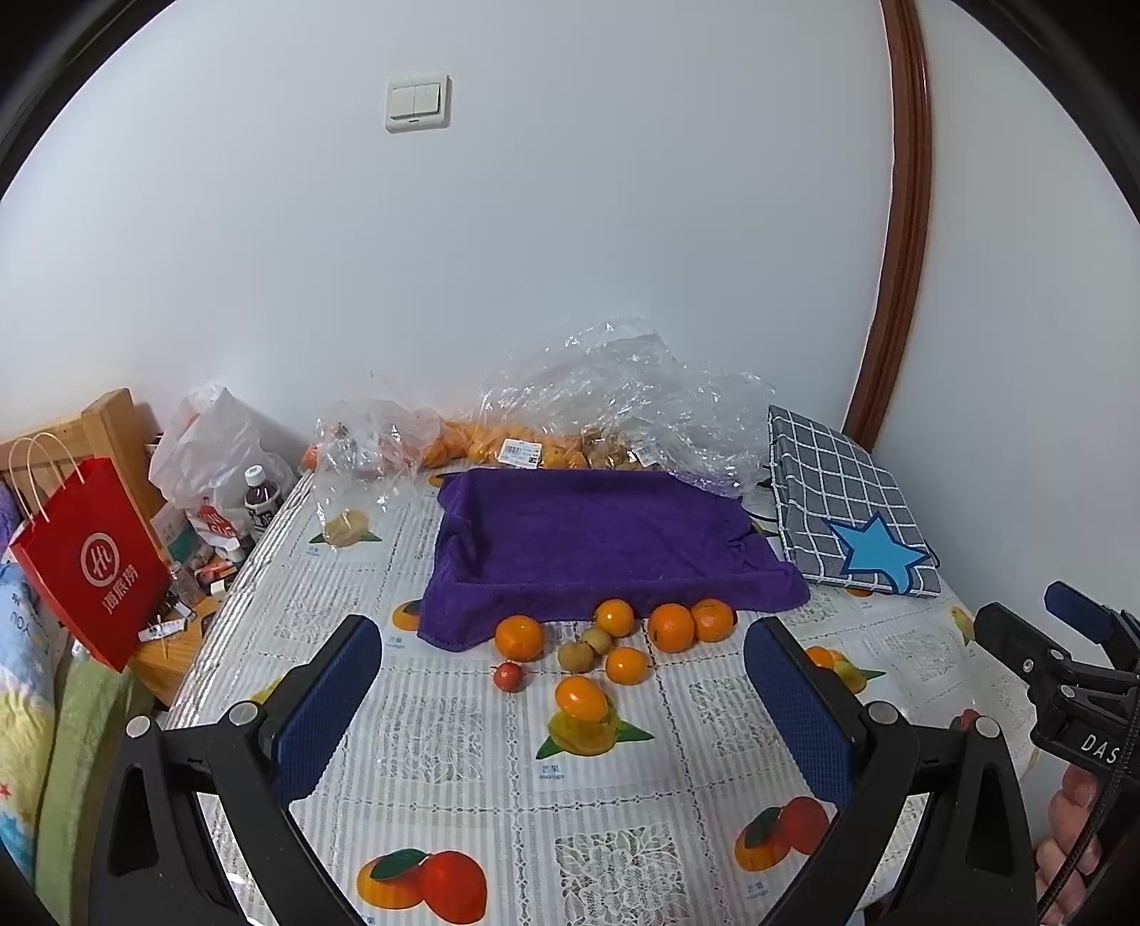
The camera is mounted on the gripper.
What width must the gripper clear to close on the large orange near (516, 635)?
Answer:
approximately 39 mm
Which of the two, the purple towel near (543, 545) or the large orange near (516, 635), is further from the camera?
Answer:
the purple towel
Let me know the depth of the small red fruit near (508, 677).
Answer:
approximately 315 mm
